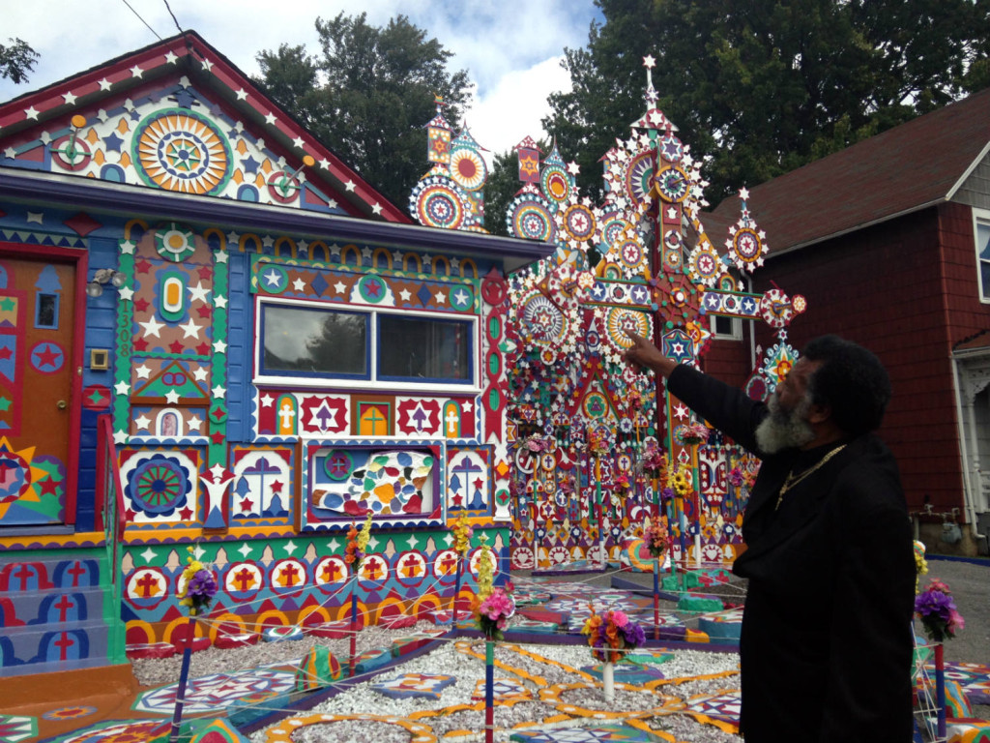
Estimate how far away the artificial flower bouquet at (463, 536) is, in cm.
717.6
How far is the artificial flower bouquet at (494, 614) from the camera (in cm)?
443.4
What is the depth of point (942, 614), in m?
4.484
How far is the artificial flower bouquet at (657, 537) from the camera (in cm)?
746.9
